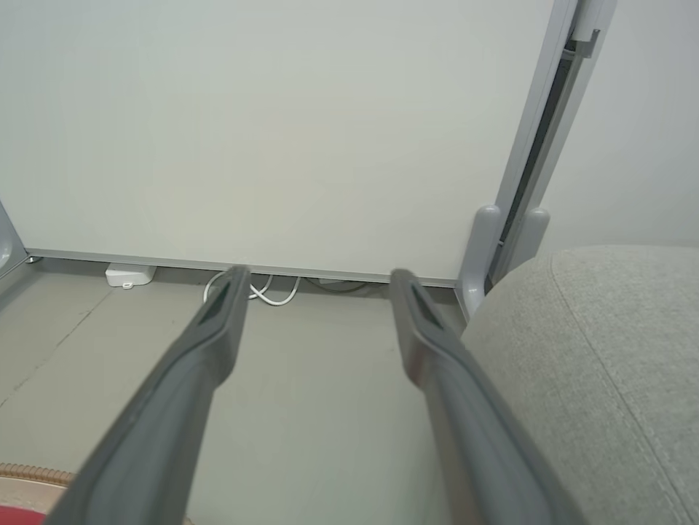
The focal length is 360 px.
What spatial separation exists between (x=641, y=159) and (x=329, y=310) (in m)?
0.584

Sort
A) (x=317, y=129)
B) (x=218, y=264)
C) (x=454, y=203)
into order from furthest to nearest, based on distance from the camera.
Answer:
(x=218, y=264) → (x=454, y=203) → (x=317, y=129)

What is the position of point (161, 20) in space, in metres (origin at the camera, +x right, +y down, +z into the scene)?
(-0.264, -0.342, 0.469)

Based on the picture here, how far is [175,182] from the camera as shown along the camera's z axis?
0.614m

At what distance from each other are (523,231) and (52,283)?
987 millimetres

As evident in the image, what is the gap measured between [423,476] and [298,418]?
192 mm

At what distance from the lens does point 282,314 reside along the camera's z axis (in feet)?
2.362

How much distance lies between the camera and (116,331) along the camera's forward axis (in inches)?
25.54

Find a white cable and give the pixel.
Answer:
(277, 305)

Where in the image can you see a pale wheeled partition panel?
[223, 132]

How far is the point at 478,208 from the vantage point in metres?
0.627

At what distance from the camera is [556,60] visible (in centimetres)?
49.1

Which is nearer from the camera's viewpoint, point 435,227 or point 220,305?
point 220,305

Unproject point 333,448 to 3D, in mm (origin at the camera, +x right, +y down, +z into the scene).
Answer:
(-23, 265, 506)

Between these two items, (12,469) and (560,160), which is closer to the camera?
(12,469)

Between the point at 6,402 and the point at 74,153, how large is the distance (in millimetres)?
430

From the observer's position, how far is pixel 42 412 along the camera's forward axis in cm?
50.5

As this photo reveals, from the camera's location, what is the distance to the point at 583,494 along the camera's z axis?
19.5 centimetres

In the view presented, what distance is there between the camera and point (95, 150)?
583 mm
